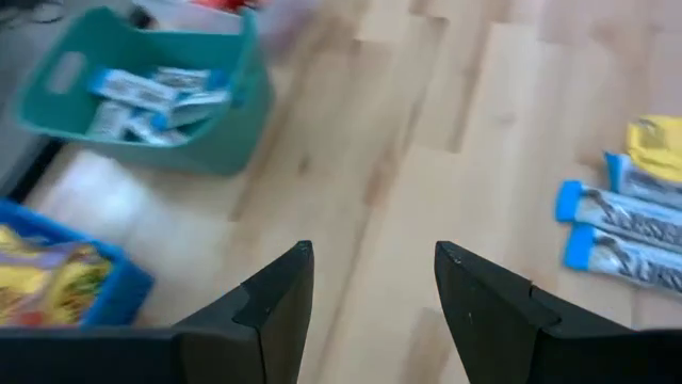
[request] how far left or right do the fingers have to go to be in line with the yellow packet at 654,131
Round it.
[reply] 23 cm to the right.
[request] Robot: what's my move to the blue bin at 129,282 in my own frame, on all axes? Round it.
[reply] 17 cm to the left, 9 cm down, 12 cm forward.
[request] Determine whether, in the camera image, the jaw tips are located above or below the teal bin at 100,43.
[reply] Below.
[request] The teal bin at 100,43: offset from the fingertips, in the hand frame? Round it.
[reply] 26 cm to the left, 8 cm up, 28 cm forward.
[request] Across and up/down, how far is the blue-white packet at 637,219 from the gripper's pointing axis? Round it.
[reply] 19 cm to the right, 4 cm down.
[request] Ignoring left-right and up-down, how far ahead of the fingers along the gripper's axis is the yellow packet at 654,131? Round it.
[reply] Approximately 17 cm.
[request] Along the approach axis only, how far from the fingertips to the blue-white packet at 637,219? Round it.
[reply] Approximately 12 cm.
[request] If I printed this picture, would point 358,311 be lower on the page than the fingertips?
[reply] Yes.
